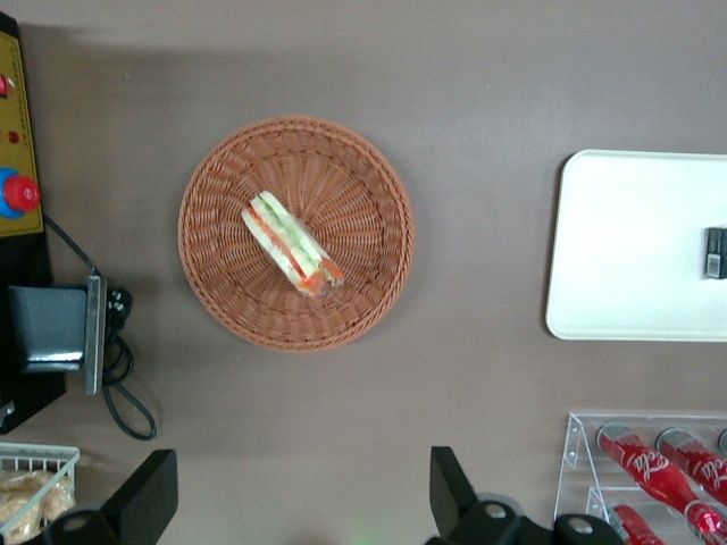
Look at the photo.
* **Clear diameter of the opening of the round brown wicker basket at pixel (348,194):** 27.4 centimeters
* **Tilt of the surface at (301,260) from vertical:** 56°
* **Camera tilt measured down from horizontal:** 79°
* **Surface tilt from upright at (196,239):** 36°
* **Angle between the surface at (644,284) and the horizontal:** 0°
